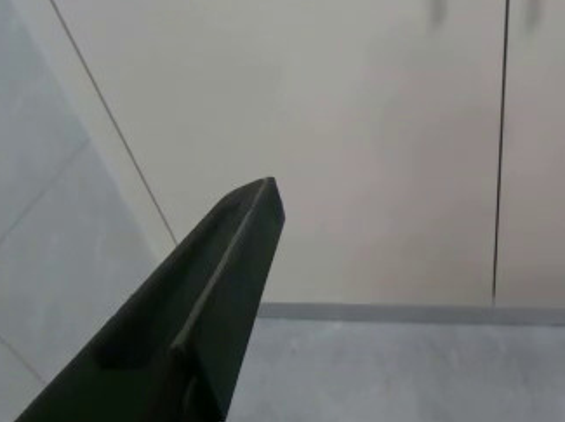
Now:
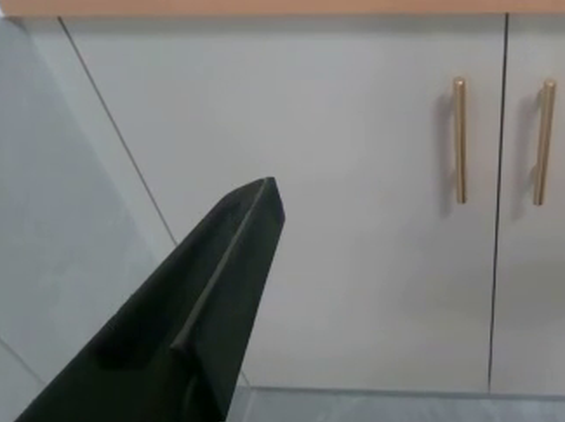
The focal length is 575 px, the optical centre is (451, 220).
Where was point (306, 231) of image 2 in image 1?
[259, 56]
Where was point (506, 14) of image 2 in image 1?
out of view
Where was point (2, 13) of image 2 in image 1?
out of view
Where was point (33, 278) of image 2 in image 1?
out of view
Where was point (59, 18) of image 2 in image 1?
out of view
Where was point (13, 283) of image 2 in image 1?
out of view
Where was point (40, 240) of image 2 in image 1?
out of view
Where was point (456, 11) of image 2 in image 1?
out of view
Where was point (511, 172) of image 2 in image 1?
out of view
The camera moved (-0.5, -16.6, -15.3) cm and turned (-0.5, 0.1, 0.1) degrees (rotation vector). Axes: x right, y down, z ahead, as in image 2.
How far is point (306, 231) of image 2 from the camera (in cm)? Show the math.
Match in image 1: (259, 56)
Lens distortion: small
Corrected for the turn = (259, 56) rotated by (0.5, -0.1, -0.1) degrees = (257, 51)
Disparity in y = 51 − 231 = -180 px
Pixels from centre = 51 − 220 = -169 px
Depth = (focal length × move down − pixels from centre × move ahead) / disparity = (575 × (-16.6) − (-169) × (-15.3)) / (-180) = (-9545 − 2585.7) / (-180) = -12130.7 / (-180) = 67.4 cm
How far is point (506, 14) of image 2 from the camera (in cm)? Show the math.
Match in image 1: out of view, so can't triangulate
Depth by eye ≈ 46.7 cm
